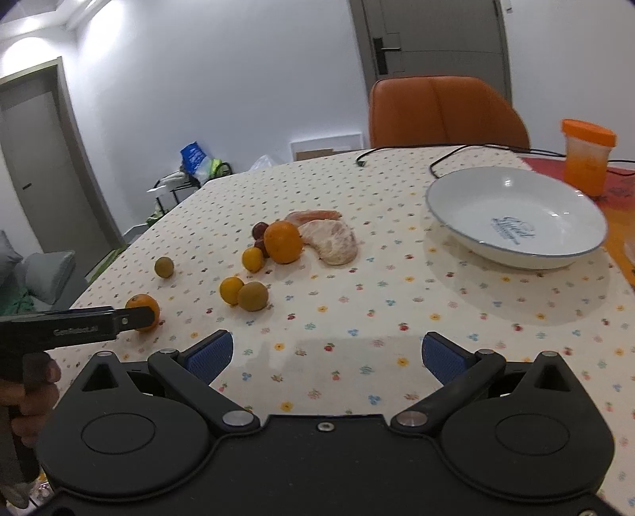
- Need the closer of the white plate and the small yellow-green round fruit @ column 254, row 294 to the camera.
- the small yellow-green round fruit
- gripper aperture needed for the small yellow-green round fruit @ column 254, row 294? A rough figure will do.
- 28 millimetres
